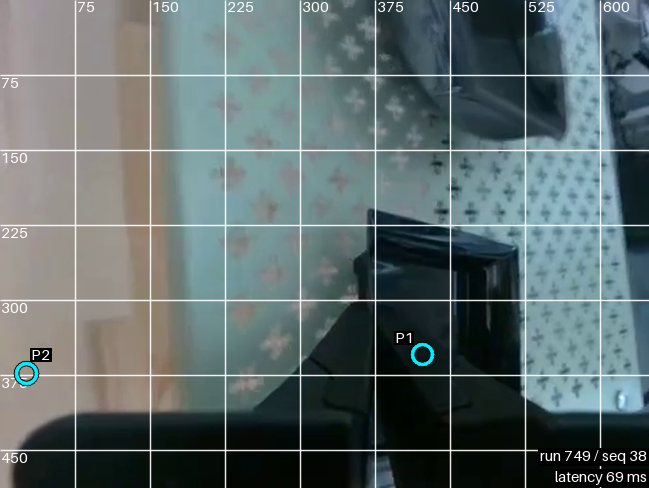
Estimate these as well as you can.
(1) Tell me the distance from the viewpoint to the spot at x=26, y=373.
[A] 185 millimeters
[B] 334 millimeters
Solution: [A] 185 millimeters
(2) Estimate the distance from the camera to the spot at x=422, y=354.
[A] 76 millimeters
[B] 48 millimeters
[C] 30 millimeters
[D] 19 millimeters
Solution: [A] 76 millimeters
